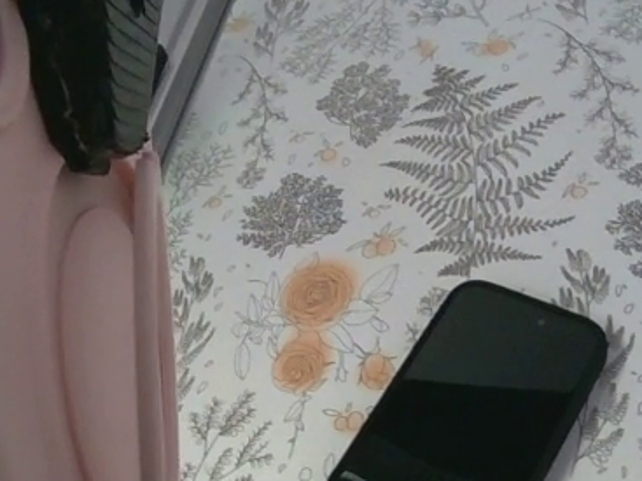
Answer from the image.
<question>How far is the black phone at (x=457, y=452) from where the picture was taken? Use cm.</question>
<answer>Approximately 30.0 centimetres</answer>
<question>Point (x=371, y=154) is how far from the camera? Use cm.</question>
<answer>Approximately 43.3 centimetres</answer>
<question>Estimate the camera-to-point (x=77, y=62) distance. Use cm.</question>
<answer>Approximately 6.6 centimetres</answer>
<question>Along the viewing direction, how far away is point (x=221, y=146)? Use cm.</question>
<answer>Approximately 47.9 centimetres</answer>
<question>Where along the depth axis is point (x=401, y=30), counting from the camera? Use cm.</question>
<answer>Approximately 49.3 centimetres</answer>
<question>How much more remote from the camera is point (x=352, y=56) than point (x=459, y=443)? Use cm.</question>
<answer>Approximately 19.1 centimetres</answer>
